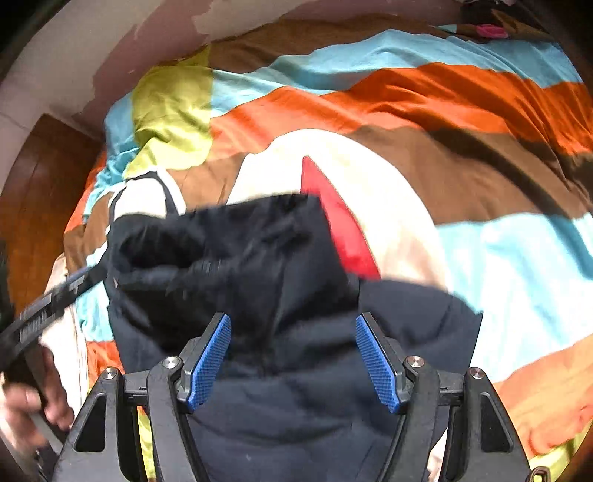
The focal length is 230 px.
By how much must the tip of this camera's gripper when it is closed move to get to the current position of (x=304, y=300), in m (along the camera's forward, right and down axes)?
(0.072, 0.009, 0.002)

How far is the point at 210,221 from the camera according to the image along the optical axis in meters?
0.216

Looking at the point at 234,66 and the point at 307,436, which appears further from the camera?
the point at 234,66

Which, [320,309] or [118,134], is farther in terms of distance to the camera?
[118,134]

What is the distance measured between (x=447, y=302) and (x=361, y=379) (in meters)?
0.110

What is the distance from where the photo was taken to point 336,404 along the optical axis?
0.179 meters

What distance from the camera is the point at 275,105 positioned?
0.327 m

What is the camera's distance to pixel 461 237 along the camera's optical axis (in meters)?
0.213

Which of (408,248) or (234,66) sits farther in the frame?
(234,66)

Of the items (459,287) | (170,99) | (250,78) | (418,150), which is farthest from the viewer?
(170,99)

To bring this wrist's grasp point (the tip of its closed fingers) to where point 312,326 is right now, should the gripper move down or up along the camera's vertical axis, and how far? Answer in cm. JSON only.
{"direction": "down", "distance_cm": 2.9}

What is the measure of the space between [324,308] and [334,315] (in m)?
0.012

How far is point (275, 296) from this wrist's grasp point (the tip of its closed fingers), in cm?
7.6

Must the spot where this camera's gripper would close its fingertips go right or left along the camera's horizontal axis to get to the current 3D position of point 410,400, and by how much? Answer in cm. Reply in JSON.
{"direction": "right", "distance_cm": 3.7}

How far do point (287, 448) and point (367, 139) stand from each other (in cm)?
37.6

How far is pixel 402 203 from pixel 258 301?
7.27 inches

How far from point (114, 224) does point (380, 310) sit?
0.466 metres

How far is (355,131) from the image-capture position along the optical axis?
267mm

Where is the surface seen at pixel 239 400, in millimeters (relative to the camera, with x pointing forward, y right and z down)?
(188, -52, 140)

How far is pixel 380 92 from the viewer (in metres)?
0.277

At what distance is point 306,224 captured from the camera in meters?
0.192

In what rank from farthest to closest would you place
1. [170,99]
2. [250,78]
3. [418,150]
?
1. [170,99]
2. [250,78]
3. [418,150]

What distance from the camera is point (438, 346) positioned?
16.9 centimetres

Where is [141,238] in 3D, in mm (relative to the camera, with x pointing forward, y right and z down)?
(185, -147, -18)

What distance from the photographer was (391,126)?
0.260 meters

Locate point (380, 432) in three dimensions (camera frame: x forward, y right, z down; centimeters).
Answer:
(16.1, 8.4, 16.9)

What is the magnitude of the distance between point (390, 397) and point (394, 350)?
21 millimetres
